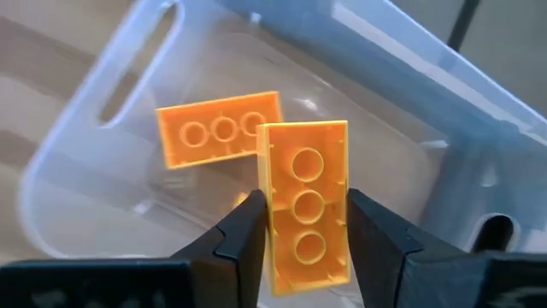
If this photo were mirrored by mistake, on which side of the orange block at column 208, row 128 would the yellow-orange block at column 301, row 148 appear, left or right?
left

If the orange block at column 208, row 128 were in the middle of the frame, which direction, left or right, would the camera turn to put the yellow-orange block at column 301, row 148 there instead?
right

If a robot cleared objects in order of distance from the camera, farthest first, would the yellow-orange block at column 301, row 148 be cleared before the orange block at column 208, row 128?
no

